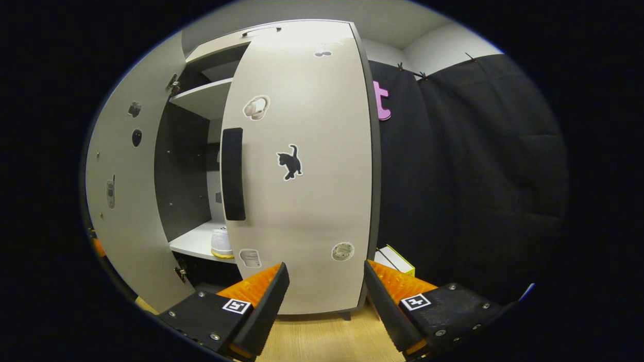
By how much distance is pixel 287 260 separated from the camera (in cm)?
25.5

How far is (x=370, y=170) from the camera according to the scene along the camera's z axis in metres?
0.27

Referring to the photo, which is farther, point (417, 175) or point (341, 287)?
point (417, 175)

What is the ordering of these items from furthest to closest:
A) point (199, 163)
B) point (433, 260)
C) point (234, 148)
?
point (433, 260) → point (199, 163) → point (234, 148)

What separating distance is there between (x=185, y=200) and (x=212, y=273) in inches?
12.18

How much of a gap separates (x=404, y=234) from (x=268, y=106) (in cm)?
87.6

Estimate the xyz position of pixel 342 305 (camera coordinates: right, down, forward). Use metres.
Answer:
(0.051, 0.349, 0.289)

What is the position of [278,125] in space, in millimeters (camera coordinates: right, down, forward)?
(-67, -98, 235)

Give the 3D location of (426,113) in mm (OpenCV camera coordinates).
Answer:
(626, -473, 757)

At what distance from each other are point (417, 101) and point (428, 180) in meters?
0.55

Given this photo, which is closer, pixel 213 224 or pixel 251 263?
pixel 251 263

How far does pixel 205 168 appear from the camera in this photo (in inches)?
20.43

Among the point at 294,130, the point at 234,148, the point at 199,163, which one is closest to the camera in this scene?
the point at 234,148

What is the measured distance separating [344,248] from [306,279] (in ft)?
0.35

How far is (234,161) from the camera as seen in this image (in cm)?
19.4

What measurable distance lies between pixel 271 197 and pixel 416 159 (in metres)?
0.78

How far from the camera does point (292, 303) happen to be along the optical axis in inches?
10.44

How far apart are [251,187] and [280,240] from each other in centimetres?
11.0

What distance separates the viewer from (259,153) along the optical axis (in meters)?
0.23

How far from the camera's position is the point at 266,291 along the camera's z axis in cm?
8.6

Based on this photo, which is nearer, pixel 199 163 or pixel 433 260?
pixel 199 163

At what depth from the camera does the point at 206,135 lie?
19.69 inches

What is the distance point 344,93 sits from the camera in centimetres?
25.1
